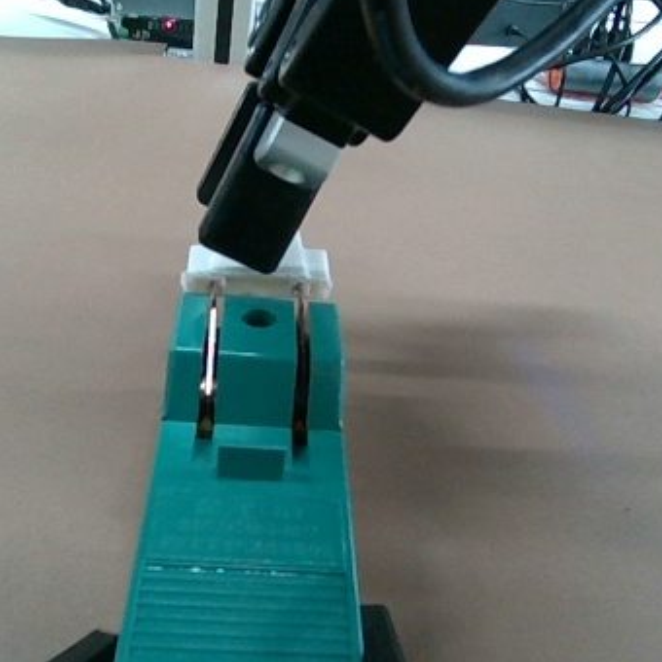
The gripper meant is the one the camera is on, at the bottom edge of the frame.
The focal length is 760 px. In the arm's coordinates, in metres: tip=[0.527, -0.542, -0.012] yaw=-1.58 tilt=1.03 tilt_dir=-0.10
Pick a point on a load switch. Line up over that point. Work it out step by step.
Load switch: pixel (240, 526)
Going straight down, the gripper lands at: (237, 646)
Gap right in the image ≈ -0.002 m
Gap up in the image ≈ 0.005 m
Image right, in the arm's axes = (cos(yaw), sin(yaw)) = (cos(-1.58), sin(-1.58)) = (-0.009, -1.000)
Image up, in the arm's axes = (-sin(yaw), cos(yaw)) = (1.000, -0.009)
Move = gap right * image right + gap up * image up = -0.002 * (-0.009, -1.000) + 0.005 * (1.000, -0.009) = (0.005, 0.002) m
Target = tip + move = (0.527, -0.542) + (0.005, 0.002) = (0.532, -0.540) m
Distance to move = sqrt(0.005^2 + 0.002^2) = 0.005 m
Lined up before moving (within 0.02 m)? 0.005 < 0.02, so yes
